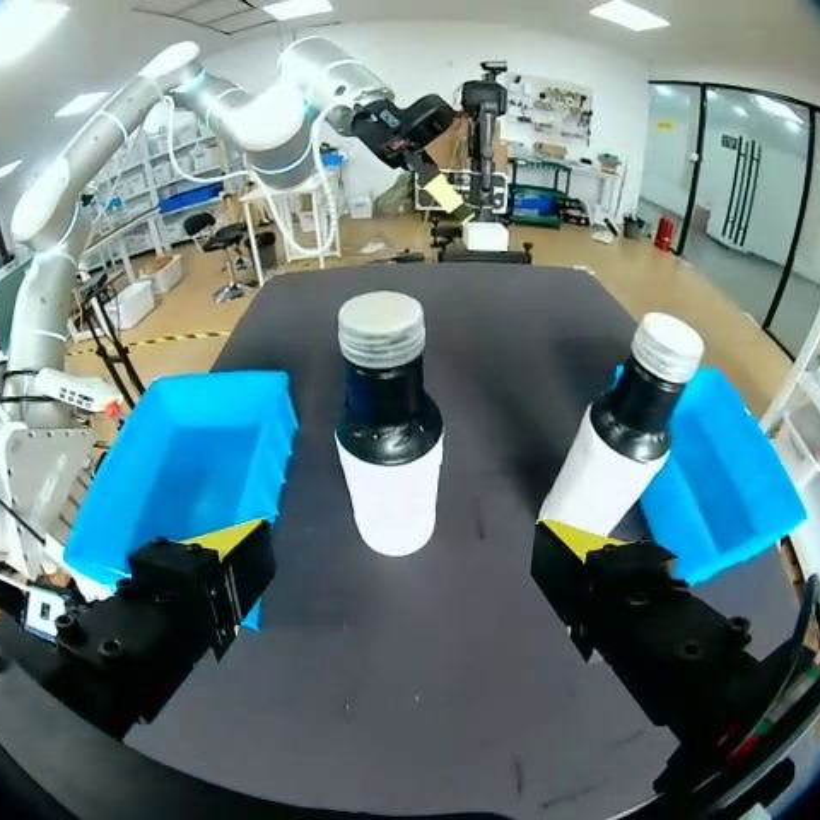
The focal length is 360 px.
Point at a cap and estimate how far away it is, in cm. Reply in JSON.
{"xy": [380, 325], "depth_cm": 15.0}
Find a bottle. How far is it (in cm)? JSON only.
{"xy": [622, 439], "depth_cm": 18.3}
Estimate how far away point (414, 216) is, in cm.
360.2
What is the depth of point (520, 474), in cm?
32.8
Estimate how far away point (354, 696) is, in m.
0.18
